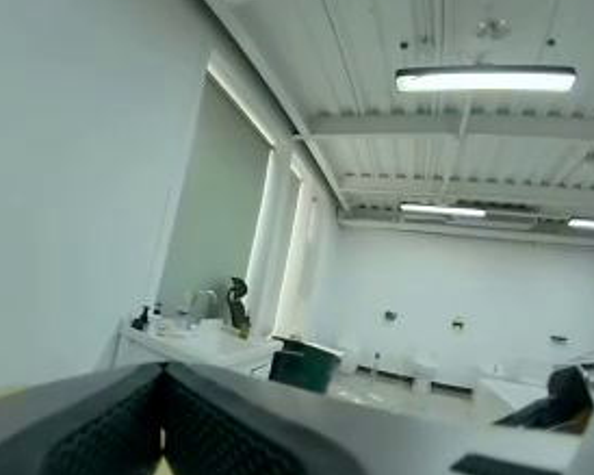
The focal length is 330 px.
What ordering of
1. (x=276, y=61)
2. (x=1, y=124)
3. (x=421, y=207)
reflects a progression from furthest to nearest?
(x=421, y=207), (x=276, y=61), (x=1, y=124)

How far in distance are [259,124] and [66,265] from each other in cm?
196.7

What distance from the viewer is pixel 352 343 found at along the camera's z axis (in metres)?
5.043

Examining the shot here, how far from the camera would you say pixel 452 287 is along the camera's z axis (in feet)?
16.420

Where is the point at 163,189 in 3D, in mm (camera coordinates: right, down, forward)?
(-618, -227, 1454)

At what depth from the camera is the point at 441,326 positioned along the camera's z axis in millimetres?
4954

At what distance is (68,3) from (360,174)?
3945 millimetres

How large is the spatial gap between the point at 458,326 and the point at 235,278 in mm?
3892

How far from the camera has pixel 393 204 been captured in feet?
16.114

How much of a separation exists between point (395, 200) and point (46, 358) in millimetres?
4612

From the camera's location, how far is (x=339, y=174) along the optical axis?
4.413 metres

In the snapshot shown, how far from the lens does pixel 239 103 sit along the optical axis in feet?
7.418

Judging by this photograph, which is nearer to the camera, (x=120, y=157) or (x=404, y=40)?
(x=120, y=157)

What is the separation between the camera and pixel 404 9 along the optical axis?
1.748 metres

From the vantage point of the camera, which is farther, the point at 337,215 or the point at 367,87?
the point at 337,215

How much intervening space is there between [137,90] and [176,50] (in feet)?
1.241

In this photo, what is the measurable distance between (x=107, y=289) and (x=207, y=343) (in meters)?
0.584

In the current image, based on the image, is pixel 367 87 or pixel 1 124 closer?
pixel 1 124

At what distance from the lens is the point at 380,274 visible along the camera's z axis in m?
5.148

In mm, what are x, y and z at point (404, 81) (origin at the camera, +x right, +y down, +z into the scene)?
(686, -901, 1945)

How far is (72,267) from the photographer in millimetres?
1006

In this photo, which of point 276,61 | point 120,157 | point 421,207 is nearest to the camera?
point 120,157

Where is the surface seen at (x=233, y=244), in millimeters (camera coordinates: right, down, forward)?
(-463, 52, 2432)
